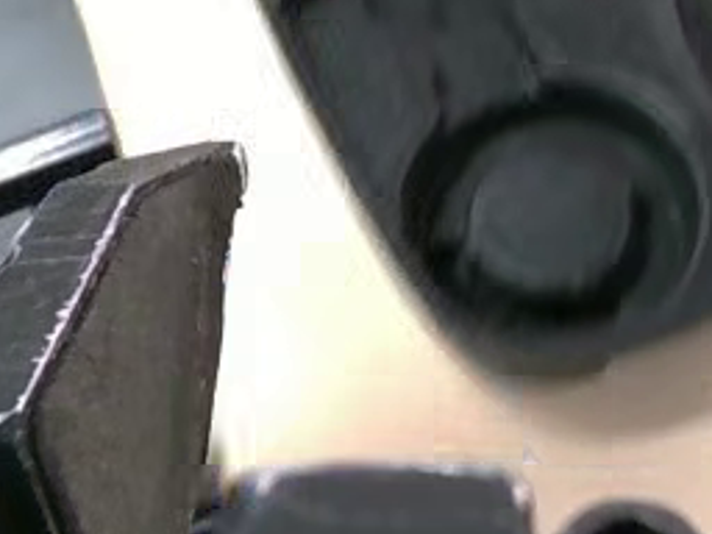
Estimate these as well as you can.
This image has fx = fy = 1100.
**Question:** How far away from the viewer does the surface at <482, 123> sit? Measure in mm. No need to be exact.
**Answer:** Looking through the camera, the surface at <482, 123> is about 224mm away.

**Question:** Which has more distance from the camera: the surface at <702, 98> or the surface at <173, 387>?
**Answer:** Between the surface at <173, 387> and the surface at <702, 98>, the greater distance from the camera belongs to the surface at <702, 98>.

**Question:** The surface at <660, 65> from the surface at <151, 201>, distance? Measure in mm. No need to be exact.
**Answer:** Going straight from the surface at <660, 65> to the surface at <151, 201> covers 157mm.

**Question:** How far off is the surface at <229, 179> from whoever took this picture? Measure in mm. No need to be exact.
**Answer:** In camera coordinates, the surface at <229, 179> has a depth of 104mm.

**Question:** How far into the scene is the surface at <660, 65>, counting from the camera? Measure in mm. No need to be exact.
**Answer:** Measured from the camera, the surface at <660, 65> is 215mm away.

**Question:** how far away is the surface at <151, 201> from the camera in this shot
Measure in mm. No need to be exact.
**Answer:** In this image, the depth of the surface at <151, 201> is roughly 82mm.

